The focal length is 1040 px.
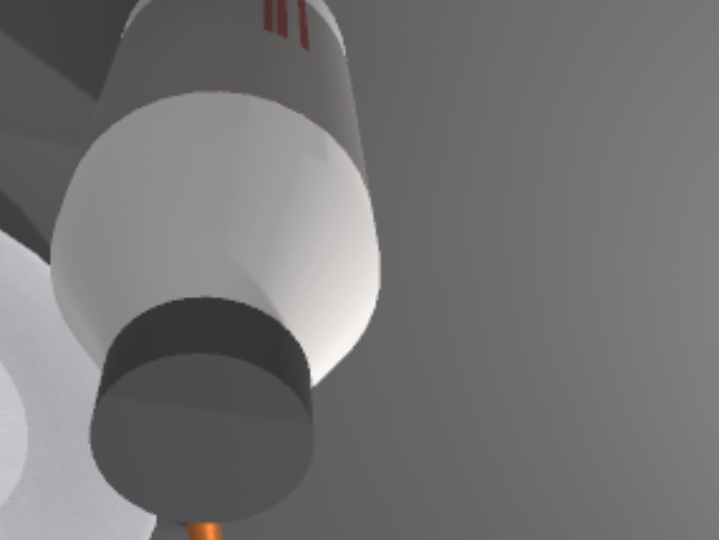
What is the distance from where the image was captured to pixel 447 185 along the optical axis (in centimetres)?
27.3

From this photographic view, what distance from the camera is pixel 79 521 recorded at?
310 millimetres

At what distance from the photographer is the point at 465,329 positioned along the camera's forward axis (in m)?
0.30

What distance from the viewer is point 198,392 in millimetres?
132

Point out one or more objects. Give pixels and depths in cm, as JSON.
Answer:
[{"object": "bottle", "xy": [218, 240], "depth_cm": 14.7}]

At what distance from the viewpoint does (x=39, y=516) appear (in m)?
0.31

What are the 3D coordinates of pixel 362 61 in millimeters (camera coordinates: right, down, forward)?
(0, -50, 253)

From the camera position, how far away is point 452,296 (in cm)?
29.1

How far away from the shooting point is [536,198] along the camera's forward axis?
27.7 centimetres

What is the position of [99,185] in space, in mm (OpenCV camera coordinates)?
(-40, -13, 158)

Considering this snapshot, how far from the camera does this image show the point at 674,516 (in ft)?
1.12
